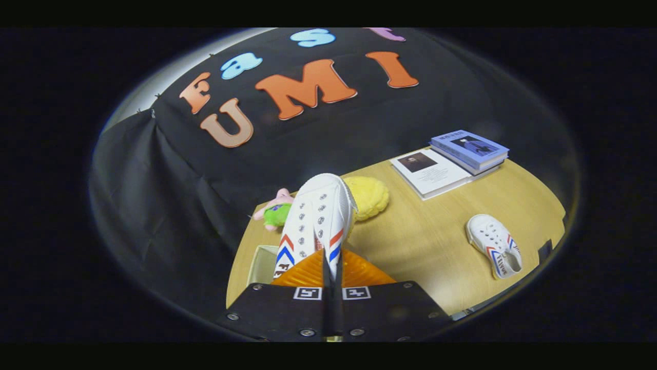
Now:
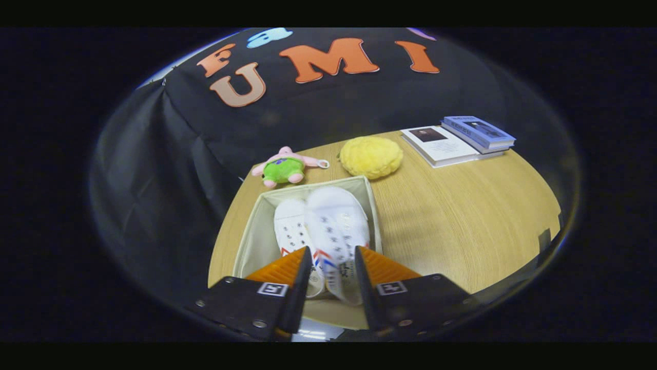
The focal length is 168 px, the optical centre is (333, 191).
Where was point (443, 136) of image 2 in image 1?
[433, 161]
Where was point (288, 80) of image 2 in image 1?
[271, 117]
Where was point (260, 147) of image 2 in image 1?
[261, 186]
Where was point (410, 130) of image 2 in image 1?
[399, 159]
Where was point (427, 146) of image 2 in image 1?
[415, 178]
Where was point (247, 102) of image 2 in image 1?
[239, 142]
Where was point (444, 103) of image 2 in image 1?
[431, 118]
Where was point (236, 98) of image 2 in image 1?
[228, 139]
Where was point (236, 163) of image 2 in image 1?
[241, 202]
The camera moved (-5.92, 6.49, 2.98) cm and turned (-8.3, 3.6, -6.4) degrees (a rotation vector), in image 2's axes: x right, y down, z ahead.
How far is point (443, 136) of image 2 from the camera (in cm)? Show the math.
Same point in image 1: (433, 161)
Lens distortion: too large to triangulate
Estimated depth: about 47.3 cm
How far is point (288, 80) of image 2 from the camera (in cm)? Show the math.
Same point in image 1: (271, 117)
Lens distortion: too large to triangulate
Estimated depth: about 54.8 cm
